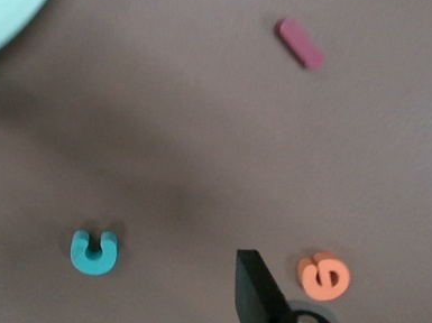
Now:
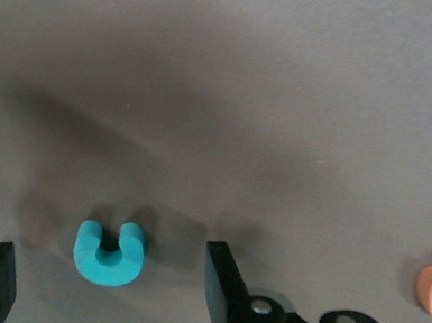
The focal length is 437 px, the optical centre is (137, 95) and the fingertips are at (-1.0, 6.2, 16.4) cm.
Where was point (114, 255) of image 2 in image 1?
[97, 253]
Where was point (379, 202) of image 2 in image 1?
[269, 215]
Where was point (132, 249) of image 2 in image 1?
[109, 249]
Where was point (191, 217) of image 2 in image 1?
[148, 225]
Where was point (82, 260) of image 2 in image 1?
[75, 257]
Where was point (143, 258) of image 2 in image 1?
[116, 254]
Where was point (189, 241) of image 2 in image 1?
[147, 242]
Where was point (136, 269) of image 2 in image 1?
[111, 262]
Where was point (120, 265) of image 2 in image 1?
[101, 259]
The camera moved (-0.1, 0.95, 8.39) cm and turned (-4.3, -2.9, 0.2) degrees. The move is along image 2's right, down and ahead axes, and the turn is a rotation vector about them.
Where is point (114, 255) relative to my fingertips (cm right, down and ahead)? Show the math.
Same point in image 1: (97, 253)
Lens distortion: small
Corrected for the turn = (97, 253) rotated by (4.3, 2.9, -0.2) degrees = (120, 216)
Disparity in y = 216 − 255 = -39 px
Pixels from centre = 216 − 95 = 121 px
Depth = (focal length × move down − pixels from centre × move ahead) / disparity = (437 × 0.95 − 121 × 8.39) / (-39) = (415.15 − 1015.19) / (-39) = -600.04 / (-39) = 15.4 cm
Right of the camera = (x − centre x) × depth / focal length = (114 − 137) × 15.4 / 437 = -0.8 cm
Down from the camera = (y − centre y) × depth / focal length = (255 − 95) × 15.4 / 437 = 5.6 cm
Offset = (right, down, depth) − fingertips = (-0.8, 5.6, 15.4) − (-1.0, 6.2, 16.4) = (0.2, -0.6, -1.0) cm
Between the fingers? yes
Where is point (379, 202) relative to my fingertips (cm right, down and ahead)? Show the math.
Same point in image 1: (269, 215)
Lens distortion: small
Corrected for the turn = (269, 215) rotated by (4.3, 2.9, -0.2) degrees = (291, 182)
Disparity in x = 291 − 379 = -88 px
Pixels from centre = 291 − 137 = 154 px
Depth = (focal length × move right − pixels from centre × move ahead) / disparity = (437 × (-0.1) − 154 × 8.39) / (-88) = (-43.7 − 1292.06) / (-88) = -1335.76 / (-88) = 15.2 cm
Right of the camera = (x − centre x) × depth / focal length = (379 − 137) × 15.2 / 437 = 8.4 cm
Down from the camera = (y − centre y) × depth / focal length = (202 − 95) × 15.2 / 437 = 3.7 cm
Offset = (right, down, depth) − fingertips = (8.4, 3.7, 15.2) − (-1.0, 6.2, 16.4) = (9.4, -2.5, -1.2) cm
Between the fingers? no
